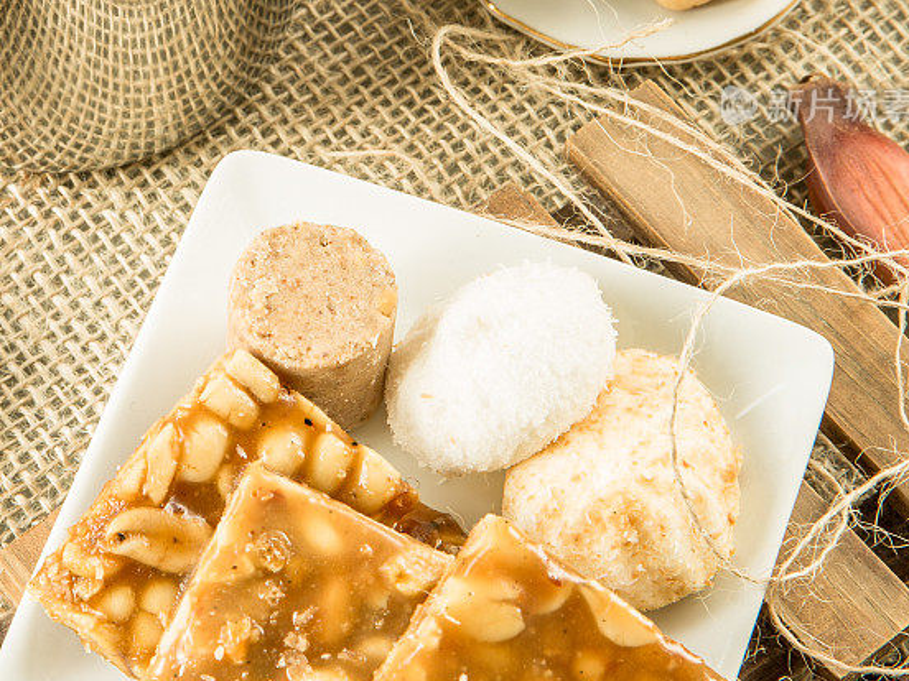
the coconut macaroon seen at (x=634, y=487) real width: 5.0 cm
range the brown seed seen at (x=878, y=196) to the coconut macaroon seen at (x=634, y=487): 12.3 cm
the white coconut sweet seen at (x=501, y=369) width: 3.7 cm
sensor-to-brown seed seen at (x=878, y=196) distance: 55.8 cm
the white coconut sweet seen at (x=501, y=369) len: 5.4 cm
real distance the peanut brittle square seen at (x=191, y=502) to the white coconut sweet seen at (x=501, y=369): 7.1 cm
